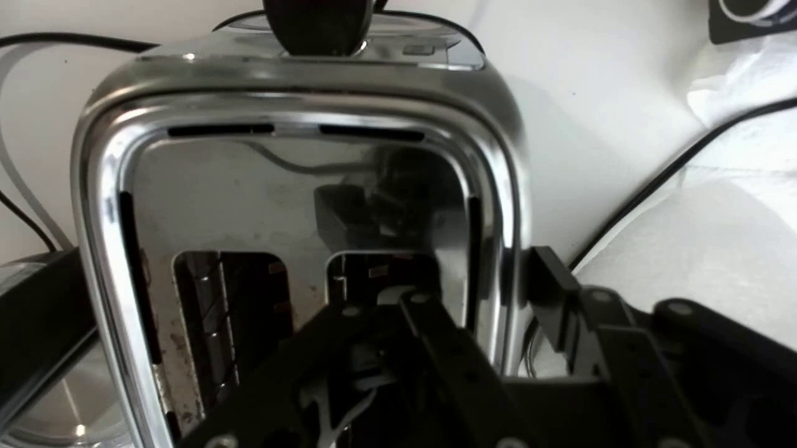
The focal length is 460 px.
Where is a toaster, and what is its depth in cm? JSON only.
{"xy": [300, 182], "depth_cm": 13.2}
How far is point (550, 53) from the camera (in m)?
0.340
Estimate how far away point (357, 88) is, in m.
0.125
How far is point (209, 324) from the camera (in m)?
0.164
